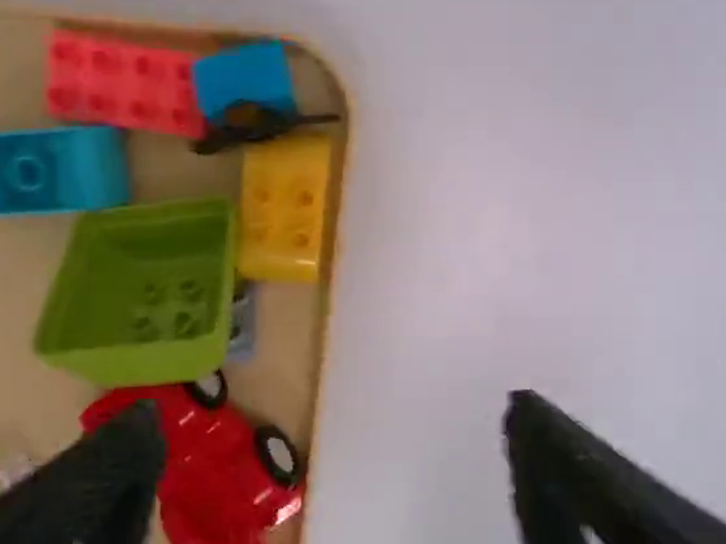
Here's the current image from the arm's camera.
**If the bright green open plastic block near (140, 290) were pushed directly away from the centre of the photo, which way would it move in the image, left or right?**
Left

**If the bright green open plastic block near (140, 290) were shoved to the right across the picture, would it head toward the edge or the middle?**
The middle

